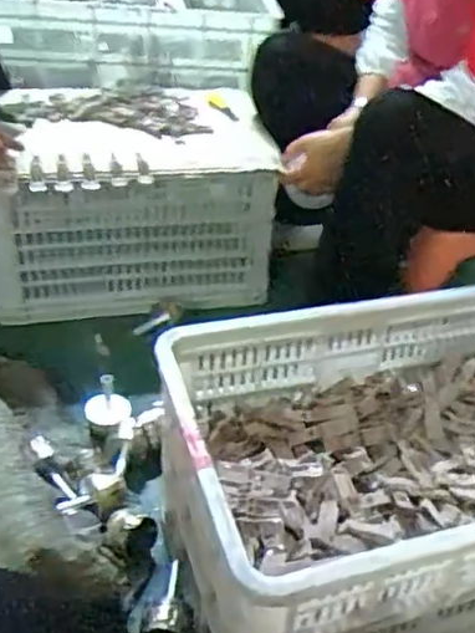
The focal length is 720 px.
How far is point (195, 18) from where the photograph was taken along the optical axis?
1.734 metres

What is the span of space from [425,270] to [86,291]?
695 mm

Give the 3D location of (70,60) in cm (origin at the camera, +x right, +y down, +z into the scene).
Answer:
(-41.4, -63.4, 184.2)

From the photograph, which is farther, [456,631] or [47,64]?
[47,64]

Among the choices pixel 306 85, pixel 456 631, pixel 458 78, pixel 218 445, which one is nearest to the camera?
pixel 456 631

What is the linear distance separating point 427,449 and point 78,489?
0.496m

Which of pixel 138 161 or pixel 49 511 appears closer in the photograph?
pixel 49 511

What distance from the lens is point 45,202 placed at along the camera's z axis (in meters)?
1.291

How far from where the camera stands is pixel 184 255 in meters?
1.423

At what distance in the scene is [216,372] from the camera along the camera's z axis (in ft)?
2.954

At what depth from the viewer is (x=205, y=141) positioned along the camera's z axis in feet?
4.658

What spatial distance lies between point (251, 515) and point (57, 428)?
1.585 ft

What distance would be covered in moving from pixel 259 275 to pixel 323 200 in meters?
0.213

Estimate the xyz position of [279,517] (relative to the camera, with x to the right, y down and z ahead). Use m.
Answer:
(0.046, 0.221, 0.778)

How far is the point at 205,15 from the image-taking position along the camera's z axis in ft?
5.605

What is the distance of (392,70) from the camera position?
4.508ft

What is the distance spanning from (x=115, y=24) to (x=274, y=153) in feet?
2.222

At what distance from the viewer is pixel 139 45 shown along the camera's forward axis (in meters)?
1.797

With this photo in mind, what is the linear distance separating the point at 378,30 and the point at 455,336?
732mm

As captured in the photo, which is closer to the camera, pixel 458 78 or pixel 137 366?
pixel 458 78

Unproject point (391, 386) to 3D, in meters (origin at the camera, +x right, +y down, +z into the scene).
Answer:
(0.214, 0.097, 0.991)

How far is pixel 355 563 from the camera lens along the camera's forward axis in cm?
62.1

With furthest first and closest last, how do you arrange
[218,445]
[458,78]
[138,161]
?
1. [138,161]
2. [458,78]
3. [218,445]
